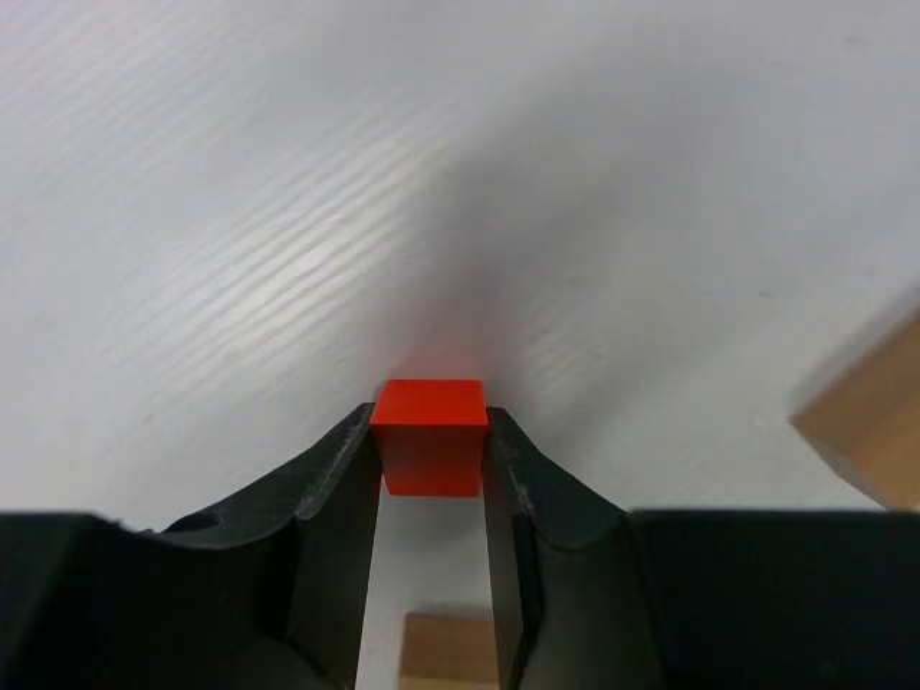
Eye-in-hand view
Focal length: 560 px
The image puts the small red block at a depth of 4.9 in.
The small red block has a width of 0.9 in.
